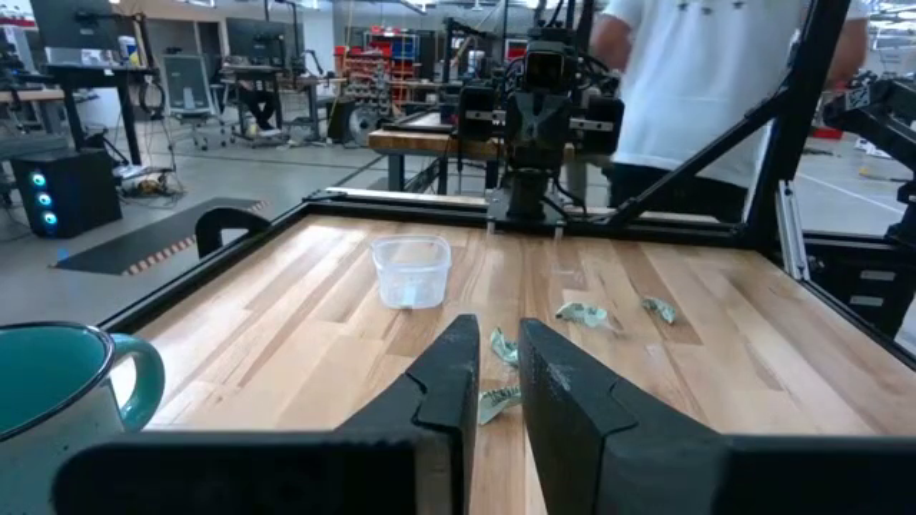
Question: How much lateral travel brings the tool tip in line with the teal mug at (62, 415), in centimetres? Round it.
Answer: 19 centimetres left

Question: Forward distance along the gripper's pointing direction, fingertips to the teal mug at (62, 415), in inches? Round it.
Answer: approximately 3 inches

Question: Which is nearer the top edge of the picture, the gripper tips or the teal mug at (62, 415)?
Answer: the gripper tips

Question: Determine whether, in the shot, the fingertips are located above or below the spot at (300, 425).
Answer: above

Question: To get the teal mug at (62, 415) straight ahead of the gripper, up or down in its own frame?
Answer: down

